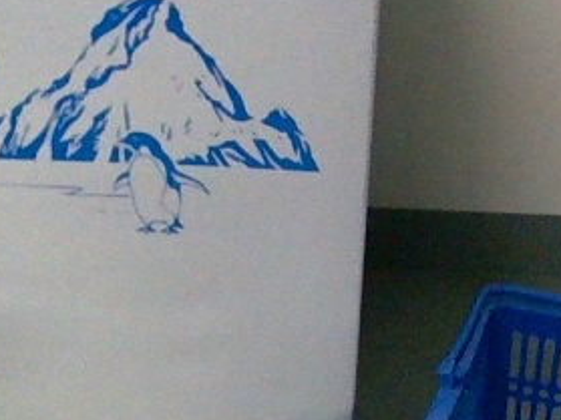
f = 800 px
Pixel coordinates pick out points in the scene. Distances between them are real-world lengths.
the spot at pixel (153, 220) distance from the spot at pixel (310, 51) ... 18 centimeters
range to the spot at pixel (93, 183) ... 63 centimeters
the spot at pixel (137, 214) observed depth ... 63 centimeters
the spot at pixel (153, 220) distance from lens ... 64 centimeters
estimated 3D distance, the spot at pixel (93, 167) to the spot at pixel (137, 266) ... 9 centimeters
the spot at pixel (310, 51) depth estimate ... 57 centimeters
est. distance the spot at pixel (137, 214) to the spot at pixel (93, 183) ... 4 centimeters
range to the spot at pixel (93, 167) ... 62 centimeters
